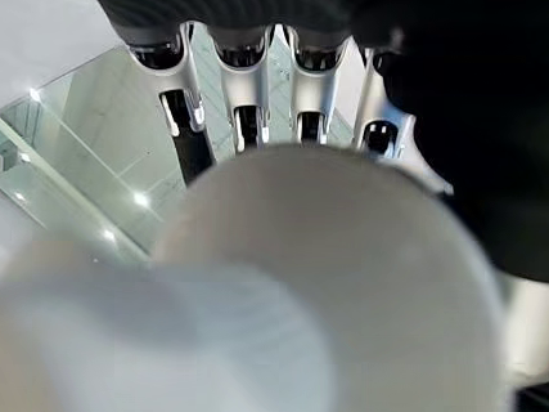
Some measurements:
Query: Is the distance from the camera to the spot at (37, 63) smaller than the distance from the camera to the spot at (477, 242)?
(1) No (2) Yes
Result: (1) No
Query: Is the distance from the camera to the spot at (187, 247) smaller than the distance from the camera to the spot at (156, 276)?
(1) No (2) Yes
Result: (1) No
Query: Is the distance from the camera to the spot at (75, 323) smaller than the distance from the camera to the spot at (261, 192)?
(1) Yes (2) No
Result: (1) Yes
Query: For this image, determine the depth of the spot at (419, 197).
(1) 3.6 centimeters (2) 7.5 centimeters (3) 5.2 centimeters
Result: (2) 7.5 centimeters
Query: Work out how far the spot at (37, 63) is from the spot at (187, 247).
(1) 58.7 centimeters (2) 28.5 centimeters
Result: (1) 58.7 centimeters
